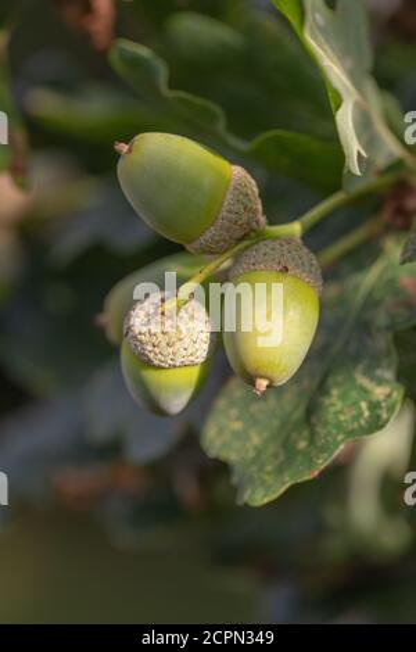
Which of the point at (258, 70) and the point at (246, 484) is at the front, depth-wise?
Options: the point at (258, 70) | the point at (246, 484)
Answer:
the point at (246, 484)
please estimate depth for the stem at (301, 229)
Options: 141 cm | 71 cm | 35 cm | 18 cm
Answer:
35 cm
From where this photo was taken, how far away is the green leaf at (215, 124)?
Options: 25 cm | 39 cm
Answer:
39 cm
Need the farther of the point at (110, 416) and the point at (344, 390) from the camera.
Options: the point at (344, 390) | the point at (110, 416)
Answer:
the point at (110, 416)
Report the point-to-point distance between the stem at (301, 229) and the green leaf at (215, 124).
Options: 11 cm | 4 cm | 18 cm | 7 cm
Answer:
4 cm
